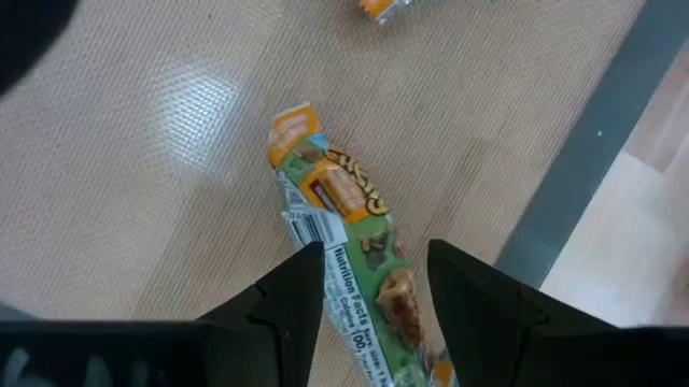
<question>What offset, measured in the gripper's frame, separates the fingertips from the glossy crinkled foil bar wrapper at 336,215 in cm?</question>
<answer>1.4 centimeters to the left / 0.6 centimeters up / 1.9 centimeters forward.</answer>
